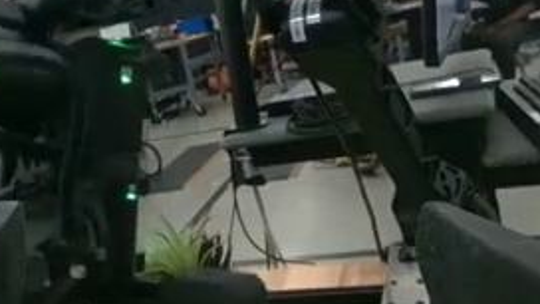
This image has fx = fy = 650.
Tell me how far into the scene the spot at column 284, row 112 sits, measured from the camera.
around 1325 mm
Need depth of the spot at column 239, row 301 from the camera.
around 298 mm
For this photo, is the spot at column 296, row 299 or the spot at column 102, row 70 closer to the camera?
the spot at column 102, row 70
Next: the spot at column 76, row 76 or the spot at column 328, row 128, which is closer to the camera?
the spot at column 76, row 76
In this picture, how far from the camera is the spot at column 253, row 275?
around 326 mm
